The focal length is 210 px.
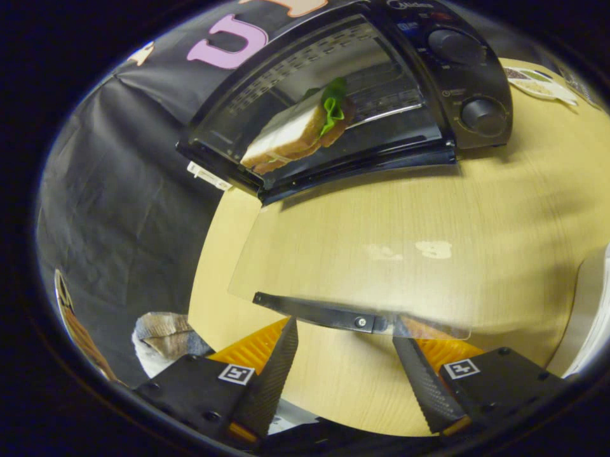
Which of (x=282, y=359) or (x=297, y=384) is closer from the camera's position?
(x=282, y=359)

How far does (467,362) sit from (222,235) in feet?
1.648

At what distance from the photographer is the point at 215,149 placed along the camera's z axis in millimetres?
237

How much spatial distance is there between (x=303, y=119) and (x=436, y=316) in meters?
0.222

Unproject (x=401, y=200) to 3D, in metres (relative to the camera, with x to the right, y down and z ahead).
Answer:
(0.092, -0.032, 0.184)

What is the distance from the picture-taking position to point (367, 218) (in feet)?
0.666

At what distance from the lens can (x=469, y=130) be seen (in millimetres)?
108

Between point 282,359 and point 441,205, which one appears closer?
point 282,359

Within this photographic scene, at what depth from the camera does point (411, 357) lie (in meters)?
0.079

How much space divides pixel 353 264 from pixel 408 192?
0.099 metres

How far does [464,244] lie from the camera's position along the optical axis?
127 millimetres

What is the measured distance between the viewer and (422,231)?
0.511 ft

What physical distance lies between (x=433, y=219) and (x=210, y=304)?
451 mm

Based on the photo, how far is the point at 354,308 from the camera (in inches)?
6.53

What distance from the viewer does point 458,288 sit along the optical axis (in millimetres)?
115

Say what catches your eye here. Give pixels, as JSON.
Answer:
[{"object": "white plate", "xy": [607, 298]}, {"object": "crumpled cloth", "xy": [162, 330]}, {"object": "black toaster oven", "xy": [474, 69]}, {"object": "paper label", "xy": [537, 82]}, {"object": "wooden table", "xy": [537, 184]}]

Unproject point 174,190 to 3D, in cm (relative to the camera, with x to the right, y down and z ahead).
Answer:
(-53.9, -17.9, 71.3)

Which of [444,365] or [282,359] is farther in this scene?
[282,359]
